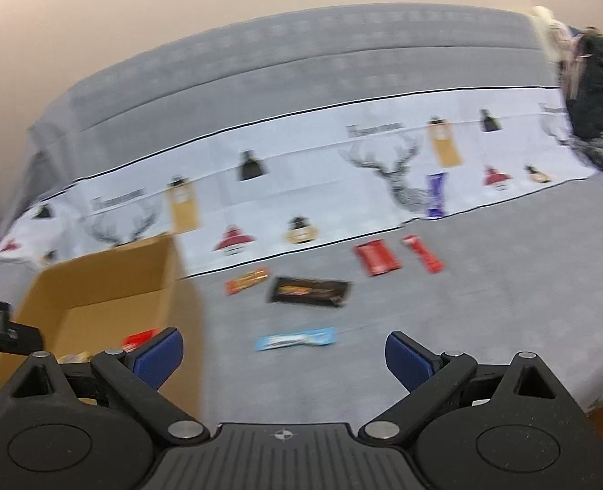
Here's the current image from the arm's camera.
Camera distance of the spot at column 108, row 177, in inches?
The camera sees the spot at column 108, row 177 at a depth of 26.4 inches.
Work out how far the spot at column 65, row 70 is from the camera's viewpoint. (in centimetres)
Relative to the camera, the spot at column 65, row 70 sits at a depth of 67.7 centimetres.
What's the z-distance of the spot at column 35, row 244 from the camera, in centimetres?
In this image, the depth of the spot at column 35, row 244 is roughly 53.9 centimetres.
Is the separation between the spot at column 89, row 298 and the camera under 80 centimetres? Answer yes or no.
Yes.
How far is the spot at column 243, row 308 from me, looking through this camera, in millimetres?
In camera coordinates, the spot at column 243, row 308 has a depth of 517 millimetres.
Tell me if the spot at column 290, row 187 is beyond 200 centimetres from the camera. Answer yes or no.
No.
